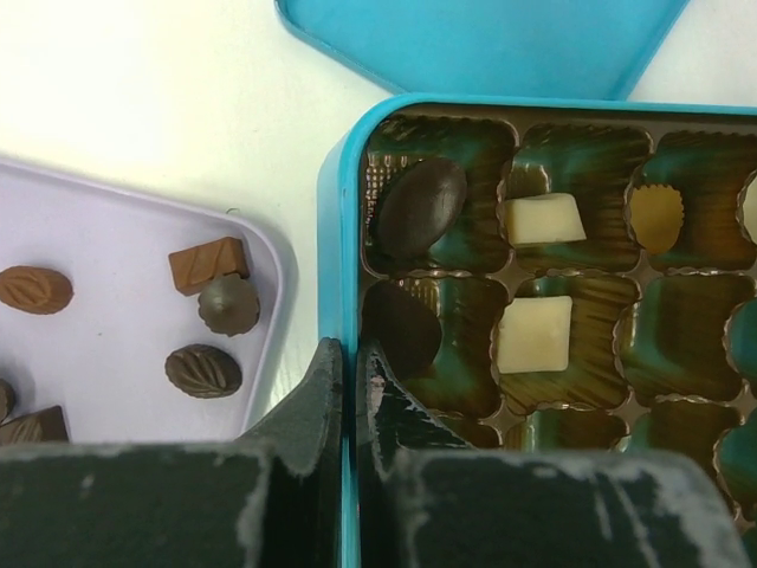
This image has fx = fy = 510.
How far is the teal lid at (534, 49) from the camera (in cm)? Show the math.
Real size ~ 16.9 cm
Edges: (321, 49), (655, 49)
Size in pixels = 655 - 321 = 334 px
Distance from the camera = focal length * real size / size in pixels = 510 * 16.9 / 334 = 25.8 cm
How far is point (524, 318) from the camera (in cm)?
18.1
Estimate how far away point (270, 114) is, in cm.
26.9
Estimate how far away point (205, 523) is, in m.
0.031
